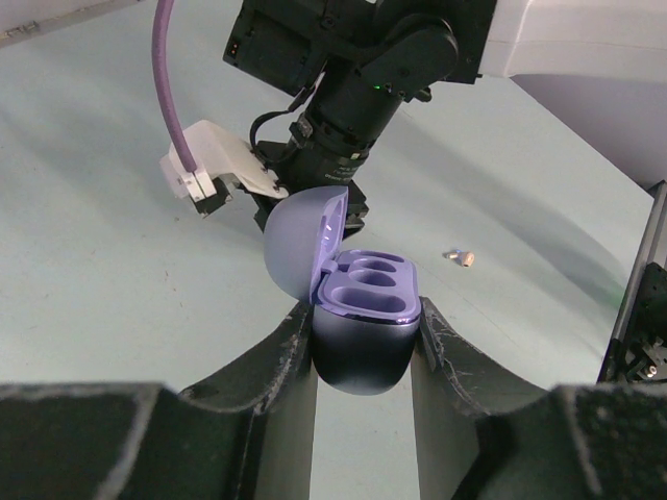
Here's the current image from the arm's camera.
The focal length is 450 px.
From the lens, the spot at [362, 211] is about 0.380m away.
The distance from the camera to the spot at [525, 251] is 0.553m.
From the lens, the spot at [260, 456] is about 0.067m away.
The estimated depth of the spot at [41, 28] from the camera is 0.499m.
